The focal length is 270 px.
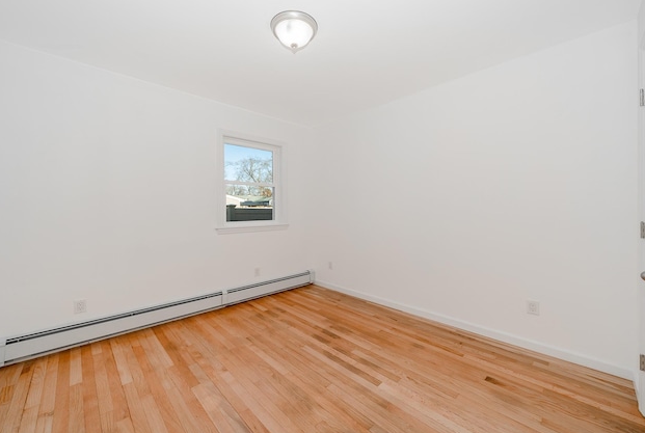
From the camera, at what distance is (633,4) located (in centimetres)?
179

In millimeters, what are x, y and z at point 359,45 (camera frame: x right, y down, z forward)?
(307, -1412, 2225)

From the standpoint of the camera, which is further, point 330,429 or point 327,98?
point 327,98

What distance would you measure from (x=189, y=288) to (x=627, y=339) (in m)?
3.97

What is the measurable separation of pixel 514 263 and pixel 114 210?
12.6ft

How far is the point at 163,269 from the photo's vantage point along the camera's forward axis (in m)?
2.97

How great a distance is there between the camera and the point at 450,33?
209 centimetres

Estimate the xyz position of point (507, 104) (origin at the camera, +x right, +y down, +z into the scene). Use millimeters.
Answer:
(1677, -1017, 2453)

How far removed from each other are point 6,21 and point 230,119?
191 centimetres

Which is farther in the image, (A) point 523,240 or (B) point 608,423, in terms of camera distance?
(A) point 523,240

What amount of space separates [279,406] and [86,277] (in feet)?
7.26

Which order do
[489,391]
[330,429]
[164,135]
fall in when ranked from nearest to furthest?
1. [330,429]
2. [489,391]
3. [164,135]

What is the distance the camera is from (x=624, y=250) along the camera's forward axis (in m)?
1.95

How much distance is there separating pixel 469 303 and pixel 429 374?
1034mm

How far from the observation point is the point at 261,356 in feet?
7.39

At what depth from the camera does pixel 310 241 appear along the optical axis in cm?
448

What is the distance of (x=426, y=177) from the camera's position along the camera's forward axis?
304 centimetres

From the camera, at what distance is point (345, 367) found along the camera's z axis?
209 centimetres

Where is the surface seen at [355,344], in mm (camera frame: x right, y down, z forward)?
(305, 1175, 2453)

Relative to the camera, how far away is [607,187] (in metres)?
2.01

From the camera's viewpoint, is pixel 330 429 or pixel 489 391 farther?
pixel 489 391

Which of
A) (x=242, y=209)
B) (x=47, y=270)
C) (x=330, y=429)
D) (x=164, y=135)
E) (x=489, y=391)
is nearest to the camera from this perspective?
(x=330, y=429)

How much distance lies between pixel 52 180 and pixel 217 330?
2.02 meters
